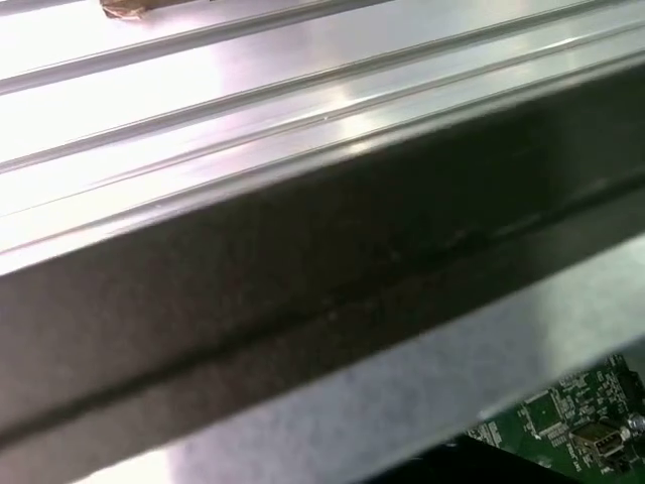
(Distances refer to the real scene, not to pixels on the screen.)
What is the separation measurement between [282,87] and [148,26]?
0.07 meters

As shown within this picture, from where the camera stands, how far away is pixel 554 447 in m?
0.18

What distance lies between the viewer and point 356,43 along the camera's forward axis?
217 millimetres

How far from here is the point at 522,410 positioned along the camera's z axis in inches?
7.15

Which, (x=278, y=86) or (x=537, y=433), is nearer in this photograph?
(x=537, y=433)

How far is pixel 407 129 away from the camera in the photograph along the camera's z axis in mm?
206

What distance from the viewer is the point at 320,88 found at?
208 mm

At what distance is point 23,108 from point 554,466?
0.30 meters

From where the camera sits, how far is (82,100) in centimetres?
19.2

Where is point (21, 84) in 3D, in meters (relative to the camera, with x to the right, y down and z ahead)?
(-0.143, -0.078, 0.189)

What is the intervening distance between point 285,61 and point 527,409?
0.21 m

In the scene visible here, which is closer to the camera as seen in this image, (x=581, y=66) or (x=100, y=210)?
(x=100, y=210)

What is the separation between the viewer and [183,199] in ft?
0.61

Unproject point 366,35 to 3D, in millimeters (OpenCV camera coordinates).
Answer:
(25, -116, 218)

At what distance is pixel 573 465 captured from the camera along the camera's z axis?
0.18 meters

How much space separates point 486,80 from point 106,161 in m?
0.20

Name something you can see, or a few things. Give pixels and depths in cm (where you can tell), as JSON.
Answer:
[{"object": "dark case wall", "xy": [303, 272]}, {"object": "bench slats", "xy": [252, 82], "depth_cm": 20.6}]
